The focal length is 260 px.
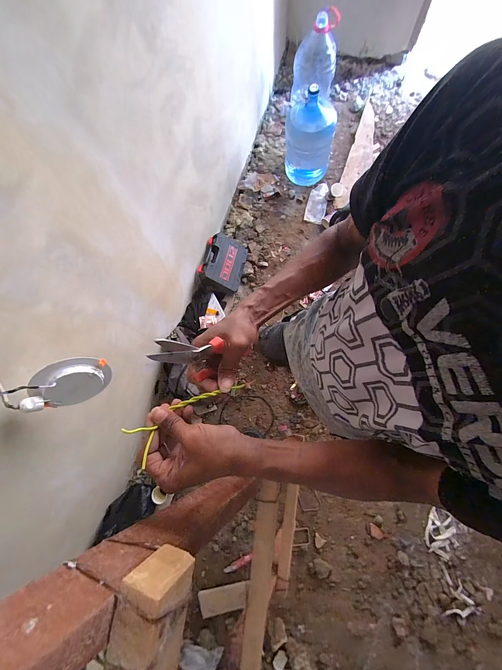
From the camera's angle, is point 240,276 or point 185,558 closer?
point 185,558

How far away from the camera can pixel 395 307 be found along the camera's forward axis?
0.792 ft

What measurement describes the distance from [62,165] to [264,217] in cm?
121.2

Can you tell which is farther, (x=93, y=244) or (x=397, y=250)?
(x=93, y=244)

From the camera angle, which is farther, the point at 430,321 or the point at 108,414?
the point at 108,414

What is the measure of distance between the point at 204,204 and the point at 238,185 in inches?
19.20

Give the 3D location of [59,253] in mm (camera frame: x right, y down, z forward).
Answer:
(-447, -190, 596)

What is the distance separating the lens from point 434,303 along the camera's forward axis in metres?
0.205

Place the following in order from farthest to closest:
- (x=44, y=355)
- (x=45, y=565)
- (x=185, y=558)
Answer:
(x=45, y=565)
(x=44, y=355)
(x=185, y=558)

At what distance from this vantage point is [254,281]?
4.910 ft

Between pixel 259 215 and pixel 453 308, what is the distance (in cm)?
157.5

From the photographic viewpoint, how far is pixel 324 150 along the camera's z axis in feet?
4.590

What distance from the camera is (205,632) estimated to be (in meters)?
1.163

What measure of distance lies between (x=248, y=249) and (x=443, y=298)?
141.0cm

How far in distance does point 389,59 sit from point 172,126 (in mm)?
1896

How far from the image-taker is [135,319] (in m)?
0.915

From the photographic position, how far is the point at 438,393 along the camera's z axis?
224mm

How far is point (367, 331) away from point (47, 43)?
720mm

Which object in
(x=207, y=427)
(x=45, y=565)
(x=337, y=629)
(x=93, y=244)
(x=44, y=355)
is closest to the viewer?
(x=207, y=427)

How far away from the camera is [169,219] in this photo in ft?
3.259

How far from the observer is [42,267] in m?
0.572

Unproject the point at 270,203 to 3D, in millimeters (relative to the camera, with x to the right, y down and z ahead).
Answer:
(124, -830, 1607)

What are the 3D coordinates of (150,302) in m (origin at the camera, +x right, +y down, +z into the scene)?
(-0.391, -0.128, 0.995)
